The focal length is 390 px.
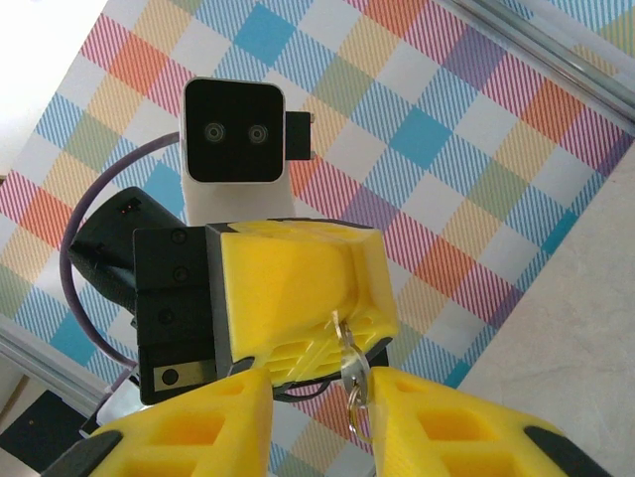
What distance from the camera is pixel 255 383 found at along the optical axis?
0.08m

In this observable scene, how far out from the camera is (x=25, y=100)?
3.980 feet

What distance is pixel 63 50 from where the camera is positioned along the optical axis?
3.929 ft

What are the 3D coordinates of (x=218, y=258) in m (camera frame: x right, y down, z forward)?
(-0.027, 0.005, 0.112)

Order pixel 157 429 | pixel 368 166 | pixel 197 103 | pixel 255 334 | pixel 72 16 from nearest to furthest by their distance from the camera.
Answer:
pixel 157 429
pixel 255 334
pixel 197 103
pixel 368 166
pixel 72 16

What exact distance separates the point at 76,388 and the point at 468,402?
90.7 centimetres

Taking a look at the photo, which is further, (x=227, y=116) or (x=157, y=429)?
(x=227, y=116)

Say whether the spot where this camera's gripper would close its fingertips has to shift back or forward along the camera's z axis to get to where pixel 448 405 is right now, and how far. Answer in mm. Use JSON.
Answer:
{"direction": "back", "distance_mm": 21}

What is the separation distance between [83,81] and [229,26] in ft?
0.98

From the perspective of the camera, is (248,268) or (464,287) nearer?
(248,268)

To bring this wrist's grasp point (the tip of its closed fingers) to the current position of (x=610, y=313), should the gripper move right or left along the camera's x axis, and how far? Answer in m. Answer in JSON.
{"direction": "right", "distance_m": 0.367}

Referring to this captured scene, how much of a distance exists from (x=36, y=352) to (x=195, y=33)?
0.70m

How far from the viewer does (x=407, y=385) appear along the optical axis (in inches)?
3.18

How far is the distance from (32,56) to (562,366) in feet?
5.17

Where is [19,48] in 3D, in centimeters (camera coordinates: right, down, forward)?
(-91.7, -59.8, 120.9)

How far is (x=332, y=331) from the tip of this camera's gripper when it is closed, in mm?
13

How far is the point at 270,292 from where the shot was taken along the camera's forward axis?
0.10 metres

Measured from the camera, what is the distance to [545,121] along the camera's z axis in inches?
28.24

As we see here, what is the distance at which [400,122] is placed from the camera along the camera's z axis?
0.72m

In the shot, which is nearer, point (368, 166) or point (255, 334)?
point (255, 334)

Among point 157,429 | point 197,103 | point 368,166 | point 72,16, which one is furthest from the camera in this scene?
point 72,16

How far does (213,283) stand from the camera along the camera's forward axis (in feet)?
0.43

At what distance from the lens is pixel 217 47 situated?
0.73m

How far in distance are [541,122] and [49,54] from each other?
1.38 metres

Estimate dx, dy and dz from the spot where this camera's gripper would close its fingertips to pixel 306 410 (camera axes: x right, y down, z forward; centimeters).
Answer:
(-1.5, 30.3, 67.5)

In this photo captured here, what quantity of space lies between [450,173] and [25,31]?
1.35 metres

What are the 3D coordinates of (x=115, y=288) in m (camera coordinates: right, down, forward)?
(-0.118, 0.029, 0.231)
